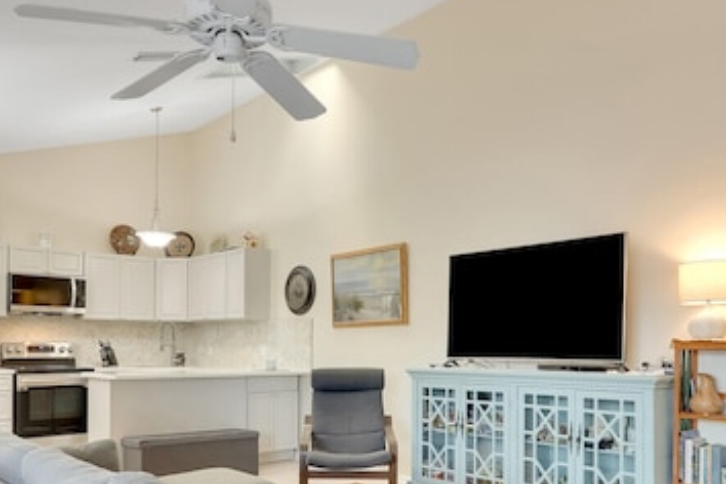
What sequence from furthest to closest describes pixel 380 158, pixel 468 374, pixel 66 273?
pixel 66 273 > pixel 380 158 > pixel 468 374

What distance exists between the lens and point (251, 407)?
251 inches

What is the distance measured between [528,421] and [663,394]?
2.73 ft

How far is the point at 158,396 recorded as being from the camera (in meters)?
5.78

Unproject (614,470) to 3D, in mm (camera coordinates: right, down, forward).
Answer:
(1457, 1336, 3990)

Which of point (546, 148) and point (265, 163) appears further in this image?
point (265, 163)

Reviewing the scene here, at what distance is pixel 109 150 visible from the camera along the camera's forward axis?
822 centimetres

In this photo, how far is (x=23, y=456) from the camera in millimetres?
2221

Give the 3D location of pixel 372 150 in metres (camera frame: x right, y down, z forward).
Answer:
(0.07, -0.78, 6.23)

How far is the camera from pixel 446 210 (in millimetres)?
5552

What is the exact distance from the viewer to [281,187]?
722cm

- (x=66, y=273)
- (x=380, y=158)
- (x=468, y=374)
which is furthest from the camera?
(x=66, y=273)

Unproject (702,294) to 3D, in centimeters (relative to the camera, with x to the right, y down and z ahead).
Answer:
(182, 29, 381)

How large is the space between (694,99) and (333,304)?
3433 mm

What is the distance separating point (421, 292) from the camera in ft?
18.6

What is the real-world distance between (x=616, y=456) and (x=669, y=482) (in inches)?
12.3

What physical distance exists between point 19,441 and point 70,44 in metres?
2.83

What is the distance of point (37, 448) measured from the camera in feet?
7.50

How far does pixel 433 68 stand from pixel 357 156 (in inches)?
41.2

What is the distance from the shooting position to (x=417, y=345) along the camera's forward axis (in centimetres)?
567

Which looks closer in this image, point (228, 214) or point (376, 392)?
point (376, 392)

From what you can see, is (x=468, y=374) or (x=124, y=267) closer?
(x=468, y=374)

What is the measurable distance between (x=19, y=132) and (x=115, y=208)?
177 cm
